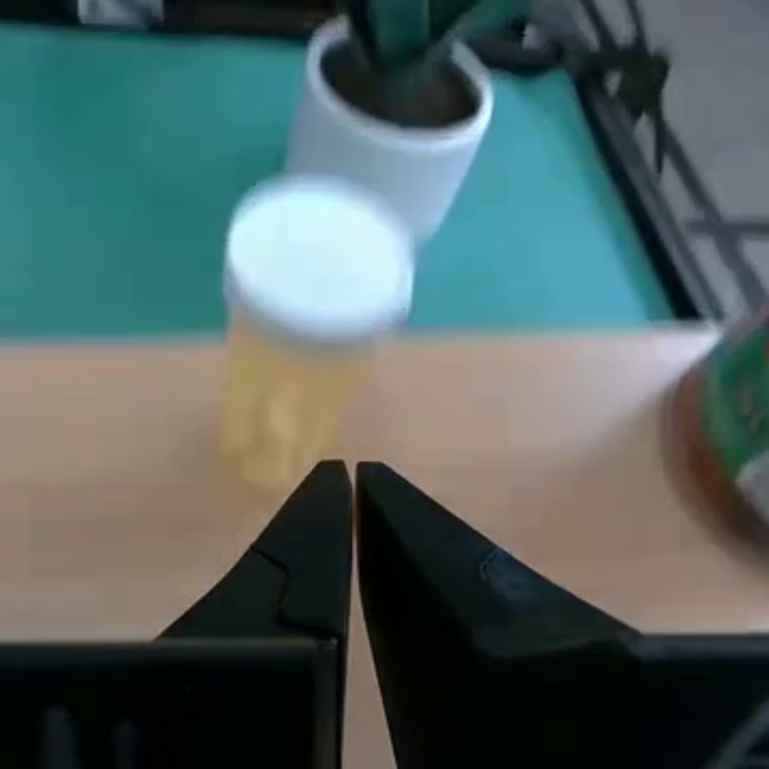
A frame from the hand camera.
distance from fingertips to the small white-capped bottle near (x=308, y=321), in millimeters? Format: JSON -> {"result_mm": 32}
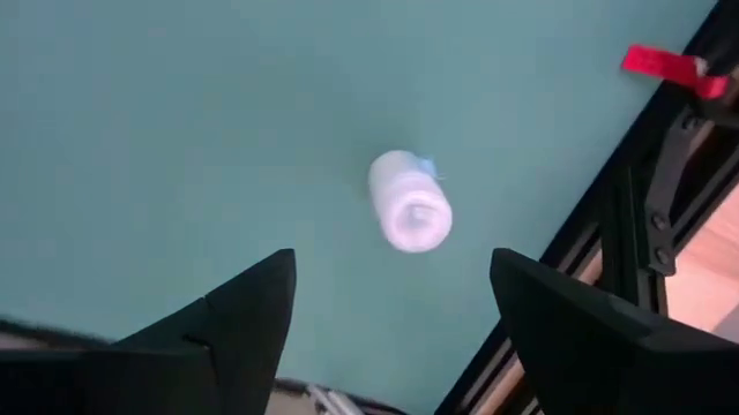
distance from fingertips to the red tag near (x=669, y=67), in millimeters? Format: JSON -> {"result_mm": 186}
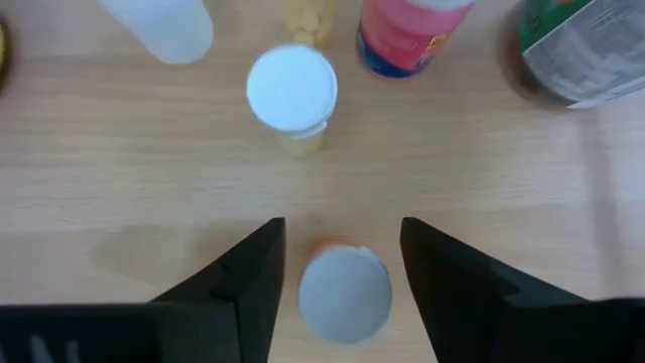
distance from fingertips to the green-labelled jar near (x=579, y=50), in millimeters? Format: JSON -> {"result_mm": 109}
